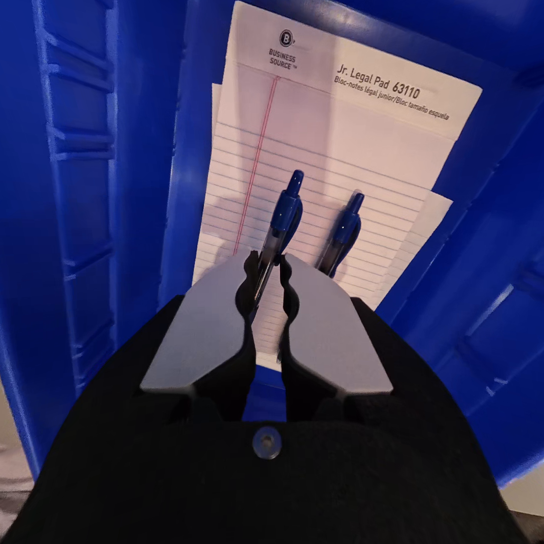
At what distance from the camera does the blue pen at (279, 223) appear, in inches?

4.8

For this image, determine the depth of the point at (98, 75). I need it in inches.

3.3

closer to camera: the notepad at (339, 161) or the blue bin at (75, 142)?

blue bin

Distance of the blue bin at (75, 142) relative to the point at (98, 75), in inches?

1.0

